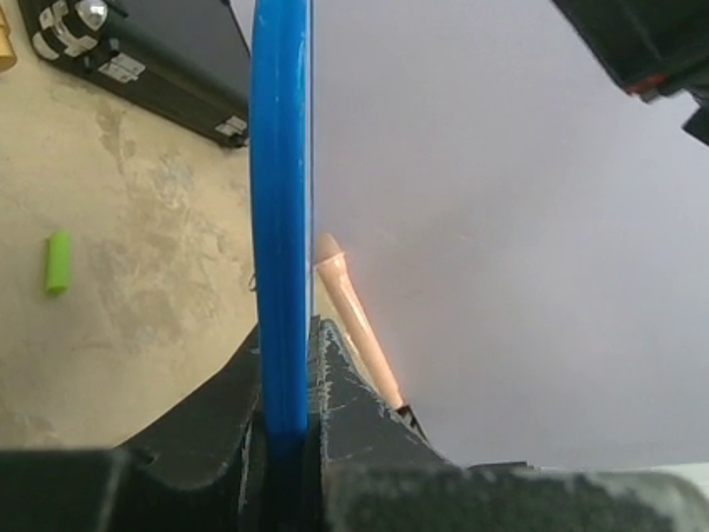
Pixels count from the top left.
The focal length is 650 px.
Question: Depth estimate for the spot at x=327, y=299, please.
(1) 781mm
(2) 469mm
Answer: (1)

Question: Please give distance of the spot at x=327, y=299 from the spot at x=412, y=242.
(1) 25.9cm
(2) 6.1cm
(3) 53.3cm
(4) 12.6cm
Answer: (4)

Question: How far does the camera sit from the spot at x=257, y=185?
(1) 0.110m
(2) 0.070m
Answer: (2)

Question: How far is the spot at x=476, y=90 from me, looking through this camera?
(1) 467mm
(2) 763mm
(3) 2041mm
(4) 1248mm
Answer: (2)

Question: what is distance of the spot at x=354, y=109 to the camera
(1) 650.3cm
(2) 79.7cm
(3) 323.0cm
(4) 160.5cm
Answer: (2)

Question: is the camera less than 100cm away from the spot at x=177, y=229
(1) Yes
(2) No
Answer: (1)

